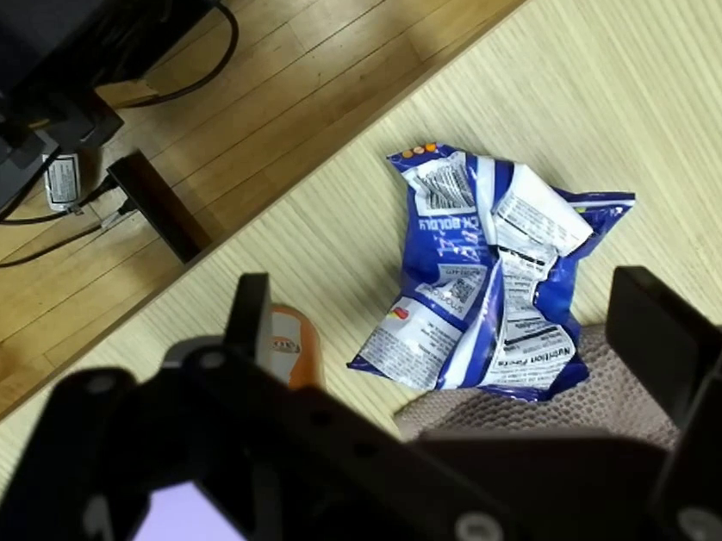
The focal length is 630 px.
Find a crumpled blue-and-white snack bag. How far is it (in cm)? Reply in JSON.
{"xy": [488, 275], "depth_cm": 31.1}
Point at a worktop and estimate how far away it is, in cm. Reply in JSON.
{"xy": [670, 93], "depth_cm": 34.9}
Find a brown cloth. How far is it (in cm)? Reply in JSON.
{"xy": [613, 394], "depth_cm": 36.0}
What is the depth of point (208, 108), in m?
1.048
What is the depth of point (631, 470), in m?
0.086
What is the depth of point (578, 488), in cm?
8.3
